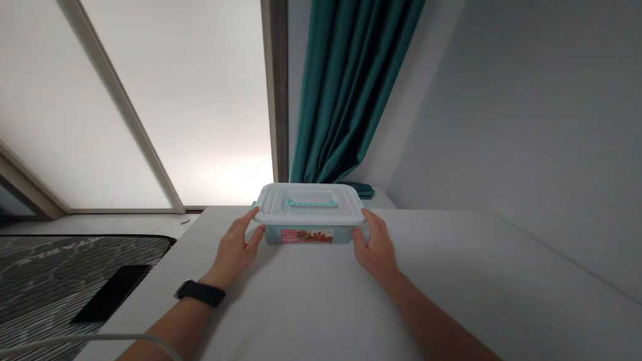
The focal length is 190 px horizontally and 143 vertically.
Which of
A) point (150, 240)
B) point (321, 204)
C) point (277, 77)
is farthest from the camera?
point (277, 77)

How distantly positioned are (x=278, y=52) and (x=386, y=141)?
0.787 meters

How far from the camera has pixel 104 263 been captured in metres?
0.543

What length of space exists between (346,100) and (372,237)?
754mm

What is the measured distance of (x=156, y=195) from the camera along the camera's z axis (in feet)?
4.335

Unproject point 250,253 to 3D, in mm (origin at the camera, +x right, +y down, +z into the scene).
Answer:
(-126, 174, 337)

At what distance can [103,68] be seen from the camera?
2.527ft

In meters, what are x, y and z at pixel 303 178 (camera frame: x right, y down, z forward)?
(-0.097, -0.011, 1.071)

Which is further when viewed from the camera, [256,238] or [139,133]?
[139,133]

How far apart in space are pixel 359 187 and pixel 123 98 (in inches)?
52.75

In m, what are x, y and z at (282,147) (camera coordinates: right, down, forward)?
(-0.219, -0.245, 1.075)

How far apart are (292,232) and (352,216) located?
0.457 ft

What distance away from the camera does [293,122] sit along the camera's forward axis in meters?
1.000

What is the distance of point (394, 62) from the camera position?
73.5 cm

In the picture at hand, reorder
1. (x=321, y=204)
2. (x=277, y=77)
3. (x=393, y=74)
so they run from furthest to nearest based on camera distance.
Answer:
(x=277, y=77) > (x=393, y=74) > (x=321, y=204)

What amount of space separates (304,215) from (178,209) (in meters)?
1.540

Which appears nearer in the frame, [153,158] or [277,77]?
[277,77]

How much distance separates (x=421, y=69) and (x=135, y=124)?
4.785 feet

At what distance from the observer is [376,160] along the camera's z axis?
124.1cm

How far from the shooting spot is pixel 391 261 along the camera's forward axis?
351mm

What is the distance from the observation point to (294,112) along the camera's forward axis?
3.135 ft

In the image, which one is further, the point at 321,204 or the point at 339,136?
the point at 339,136

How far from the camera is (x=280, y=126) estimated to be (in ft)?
3.279
